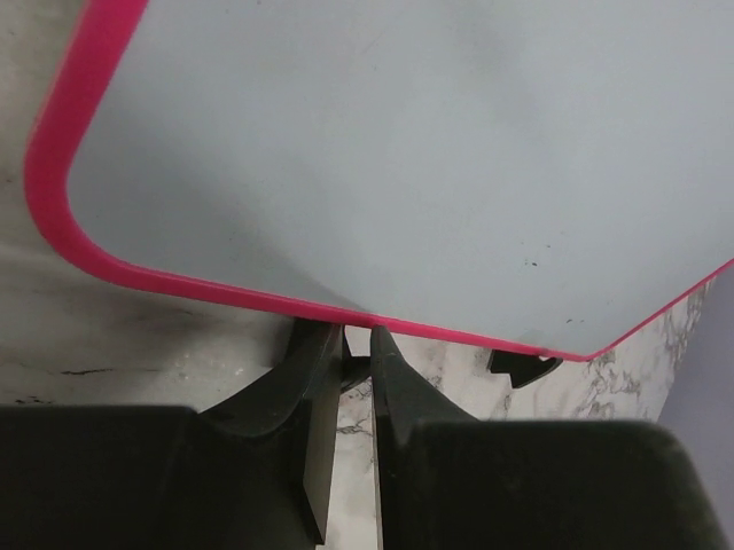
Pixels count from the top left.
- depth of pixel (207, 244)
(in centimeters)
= 11.1
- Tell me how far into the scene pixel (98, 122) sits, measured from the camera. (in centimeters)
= 8.2
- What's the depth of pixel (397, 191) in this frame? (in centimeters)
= 12.5
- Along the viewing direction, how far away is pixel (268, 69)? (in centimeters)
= 9.1
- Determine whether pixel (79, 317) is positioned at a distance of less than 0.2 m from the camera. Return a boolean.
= True
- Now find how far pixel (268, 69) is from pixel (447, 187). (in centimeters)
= 6.1
